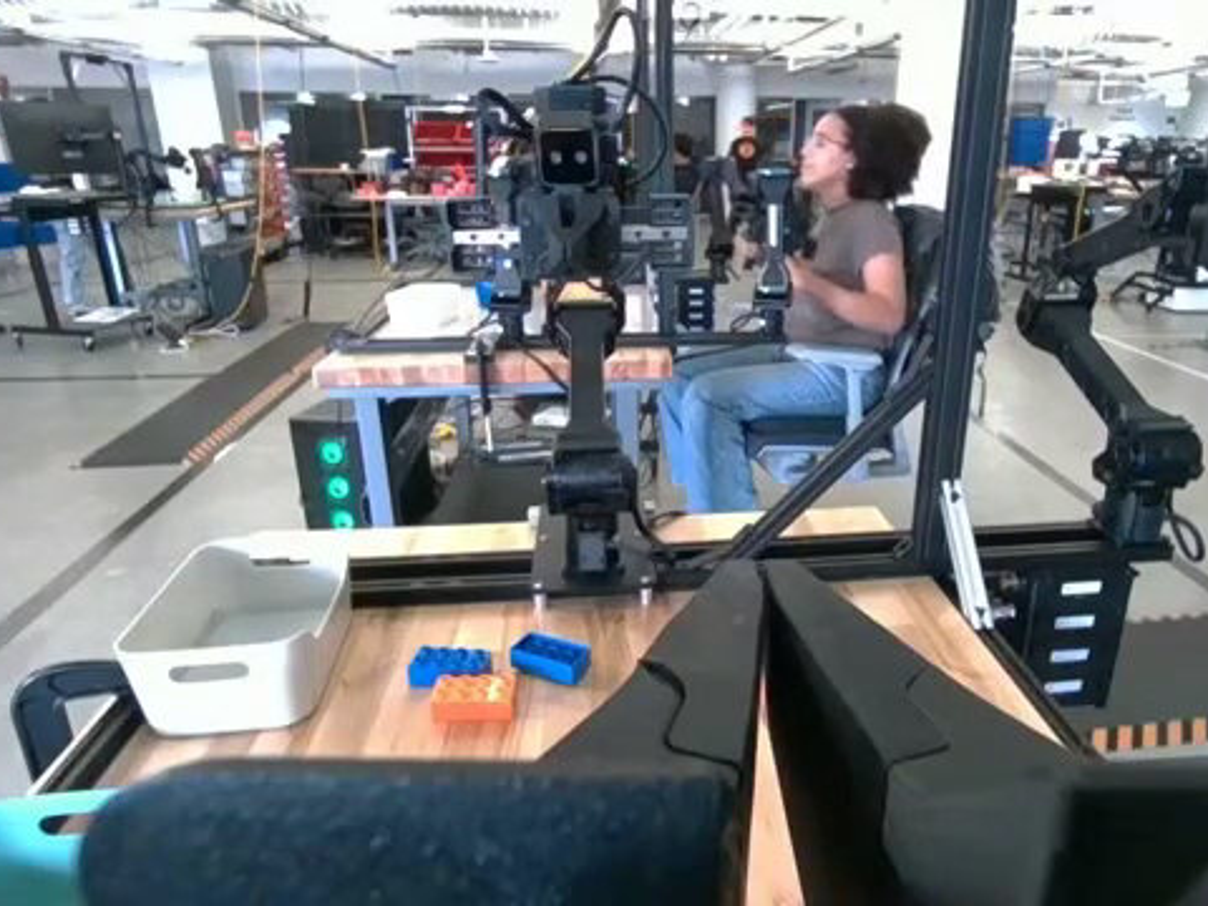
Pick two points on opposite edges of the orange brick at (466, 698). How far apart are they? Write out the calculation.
Physical size: about 6.7 cm
Endpoints: (431, 698), (514, 698)
Size in the image = 514 - 431 = 83 px
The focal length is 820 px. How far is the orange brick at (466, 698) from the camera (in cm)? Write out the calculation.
Depth = focal length * physical size / size in the image = 820 * 6.7 / 83 = 66.2 cm
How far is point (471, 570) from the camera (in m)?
0.855
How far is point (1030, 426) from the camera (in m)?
3.811
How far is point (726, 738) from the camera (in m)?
0.062
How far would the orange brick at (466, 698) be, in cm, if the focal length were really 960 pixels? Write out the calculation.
Depth = focal length * physical size / size in the image = 960 * 6.7 / 83 = 77.5 cm
